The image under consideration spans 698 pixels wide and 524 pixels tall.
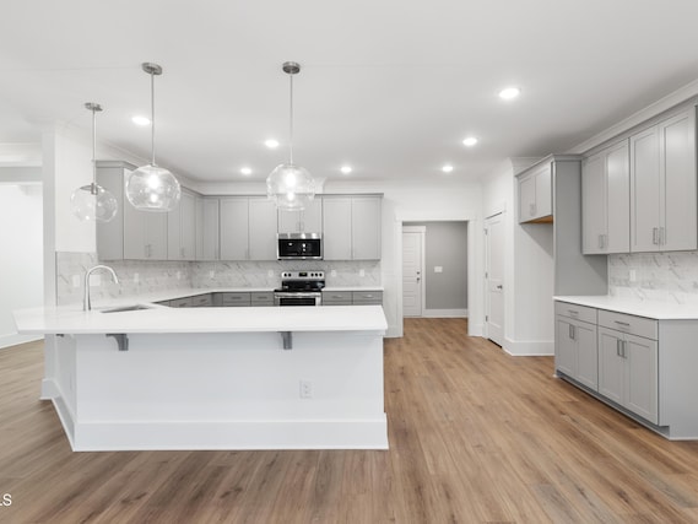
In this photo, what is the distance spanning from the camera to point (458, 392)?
3.62m

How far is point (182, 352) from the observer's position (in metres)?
2.66

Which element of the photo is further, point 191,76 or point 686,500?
point 191,76

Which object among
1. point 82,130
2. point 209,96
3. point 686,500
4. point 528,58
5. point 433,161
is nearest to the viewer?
point 686,500

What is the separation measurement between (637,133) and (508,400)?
8.19 ft

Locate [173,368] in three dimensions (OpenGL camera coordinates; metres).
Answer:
(-1.18, -0.72, -2.67)

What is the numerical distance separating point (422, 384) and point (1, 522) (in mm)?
3085

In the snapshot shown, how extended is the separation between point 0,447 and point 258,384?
1.81 meters

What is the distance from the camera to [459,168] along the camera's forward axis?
5421 millimetres

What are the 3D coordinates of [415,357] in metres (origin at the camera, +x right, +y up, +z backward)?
(0.86, -1.24, -4.99)

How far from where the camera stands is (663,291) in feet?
10.8

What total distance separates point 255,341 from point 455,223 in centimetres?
700

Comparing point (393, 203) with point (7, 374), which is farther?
point (393, 203)

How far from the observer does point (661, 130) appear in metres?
2.85

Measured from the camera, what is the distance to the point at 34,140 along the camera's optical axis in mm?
4330

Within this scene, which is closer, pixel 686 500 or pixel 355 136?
pixel 686 500

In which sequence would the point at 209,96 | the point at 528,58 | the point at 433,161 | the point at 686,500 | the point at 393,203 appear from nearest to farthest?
the point at 686,500
the point at 528,58
the point at 209,96
the point at 433,161
the point at 393,203

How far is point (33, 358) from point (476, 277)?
634 centimetres

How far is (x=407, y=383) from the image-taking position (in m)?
3.90

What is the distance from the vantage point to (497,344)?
5.54 meters

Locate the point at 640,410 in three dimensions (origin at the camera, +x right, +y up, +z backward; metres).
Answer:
(2.11, -1.07, -2.72)

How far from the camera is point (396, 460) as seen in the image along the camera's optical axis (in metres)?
2.39

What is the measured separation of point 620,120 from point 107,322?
4612 mm
